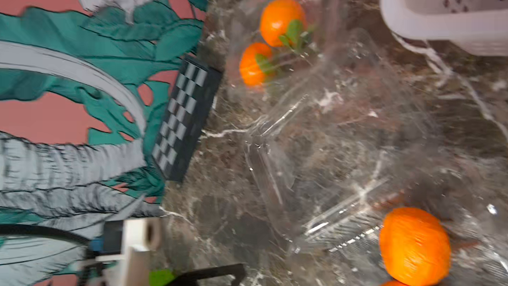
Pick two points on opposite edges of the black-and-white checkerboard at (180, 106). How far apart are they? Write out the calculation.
True span: about 22.4 cm
Edge pixels: (160, 169), (195, 65)
Span in the image = sqrt((195 - 160)^2 + (169 - 65)^2) = 110 px
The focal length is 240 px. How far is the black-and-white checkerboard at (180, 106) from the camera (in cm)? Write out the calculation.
Distance = focal length * true span / span in the image = 240 * 22.4 / 110 = 48.9 cm
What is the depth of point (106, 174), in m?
0.54
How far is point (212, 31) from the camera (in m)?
0.54
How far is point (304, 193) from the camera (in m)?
0.31
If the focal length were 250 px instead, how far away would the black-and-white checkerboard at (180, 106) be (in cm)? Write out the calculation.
Distance = focal length * true span / span in the image = 250 * 22.4 / 110 = 50.9 cm
